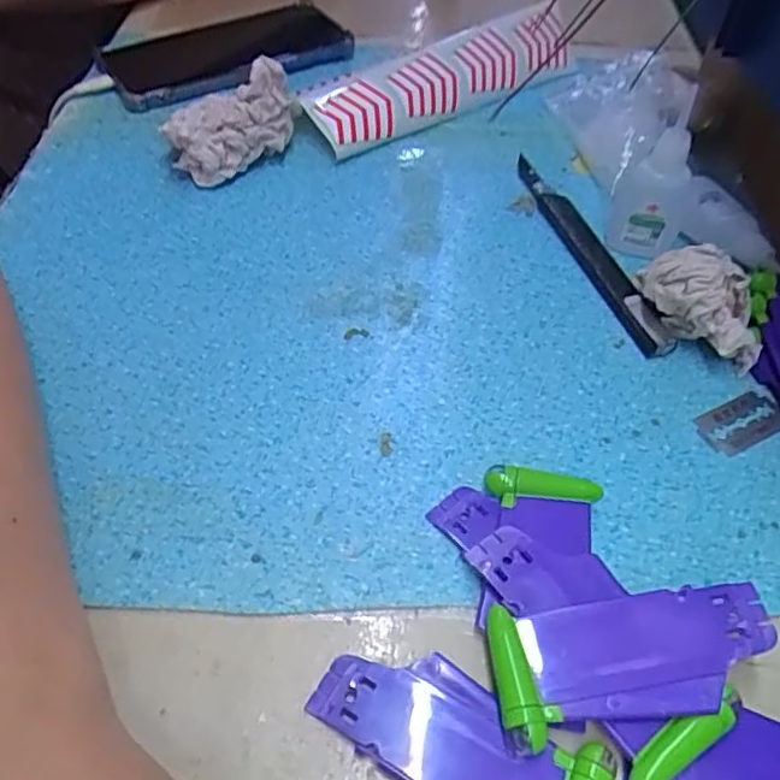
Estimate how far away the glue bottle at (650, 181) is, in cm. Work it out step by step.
Edge pixels: (684, 79), (633, 257)
Actual size across the line of sight ≈ 9.3 cm
Apparent size = √((684 - 633)² + (257 - 79)²) = 185 px
Focal length ≈ 690 px
Distance = focal length · actual size / apparent size = 690 · 9.3 / 185 = 34.7 cm
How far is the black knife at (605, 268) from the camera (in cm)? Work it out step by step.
Edge pixels: (519, 154), (665, 354)
Actual size across the line of sight ≈ 13.1 cm
Apparent size = √((665 - 519)² + (354 - 154)²) = 248 px
Distance = focal length · actual size / apparent size = 690 · 13.1 / 248 = 36.4 cm
